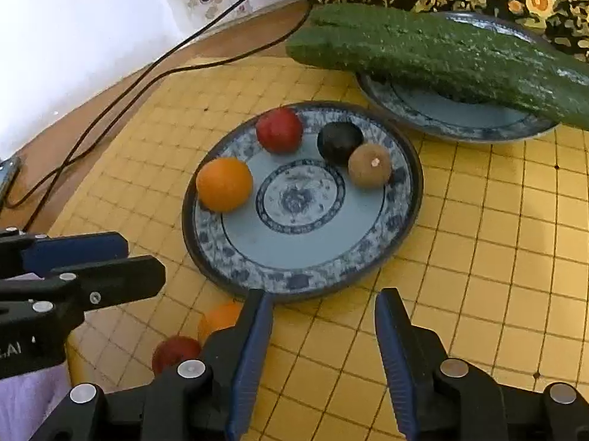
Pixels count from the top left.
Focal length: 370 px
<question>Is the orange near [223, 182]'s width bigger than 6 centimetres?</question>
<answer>No.</answer>
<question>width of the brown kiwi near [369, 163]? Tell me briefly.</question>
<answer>Measured across, the brown kiwi near [369, 163] comes to 2.5 centimetres.</answer>
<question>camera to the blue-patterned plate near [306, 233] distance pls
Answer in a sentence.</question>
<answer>By my estimate, the blue-patterned plate near [306, 233] is 21.1 centimetres from the camera.</answer>
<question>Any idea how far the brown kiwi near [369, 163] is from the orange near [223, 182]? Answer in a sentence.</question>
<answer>The brown kiwi near [369, 163] and the orange near [223, 182] sit about 8.5 centimetres from each other.</answer>
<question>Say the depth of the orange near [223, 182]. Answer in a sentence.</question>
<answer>The orange near [223, 182] has a depth from the camera of 21.0 centimetres.</answer>
